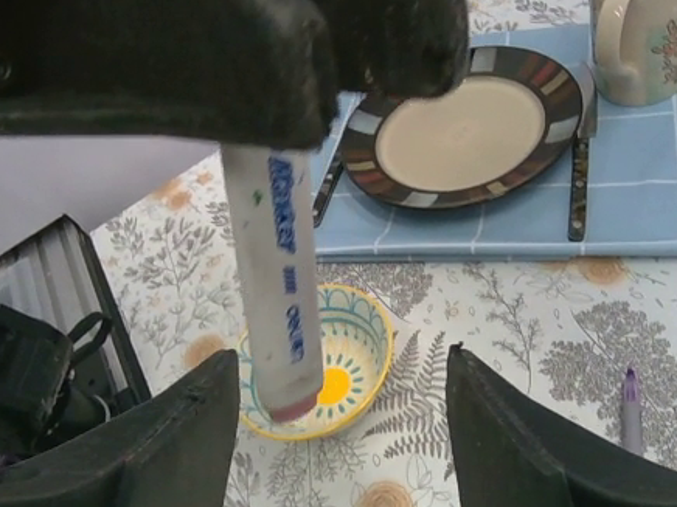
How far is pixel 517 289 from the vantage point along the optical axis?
1.531 feet

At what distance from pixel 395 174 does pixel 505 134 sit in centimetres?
10.6

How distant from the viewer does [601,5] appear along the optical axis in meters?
0.485

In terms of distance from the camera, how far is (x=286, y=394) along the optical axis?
0.351 ft

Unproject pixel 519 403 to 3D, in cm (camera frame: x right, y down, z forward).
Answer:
(3.2, 2.6, 10.5)

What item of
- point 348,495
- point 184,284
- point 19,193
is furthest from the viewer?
point 19,193

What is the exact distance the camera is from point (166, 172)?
756 mm

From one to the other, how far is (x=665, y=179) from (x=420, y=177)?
0.202m

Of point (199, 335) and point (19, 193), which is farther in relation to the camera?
point (19, 193)

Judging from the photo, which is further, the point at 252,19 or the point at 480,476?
the point at 480,476

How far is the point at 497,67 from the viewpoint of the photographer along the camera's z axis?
612 millimetres

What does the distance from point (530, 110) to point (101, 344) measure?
45.1 cm

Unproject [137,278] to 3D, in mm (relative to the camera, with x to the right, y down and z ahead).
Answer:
(-204, 26, 621)

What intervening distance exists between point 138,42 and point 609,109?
1.842 ft

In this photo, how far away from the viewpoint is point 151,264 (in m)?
0.626

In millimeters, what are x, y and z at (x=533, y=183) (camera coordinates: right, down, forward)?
(167, -59, 522)

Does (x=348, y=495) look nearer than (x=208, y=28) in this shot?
No

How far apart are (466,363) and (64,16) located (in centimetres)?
9.6

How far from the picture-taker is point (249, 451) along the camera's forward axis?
1.483ft

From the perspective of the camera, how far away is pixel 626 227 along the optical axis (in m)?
0.462

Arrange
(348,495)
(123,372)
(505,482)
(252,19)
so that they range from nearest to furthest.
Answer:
1. (252,19)
2. (505,482)
3. (348,495)
4. (123,372)

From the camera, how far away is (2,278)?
702mm
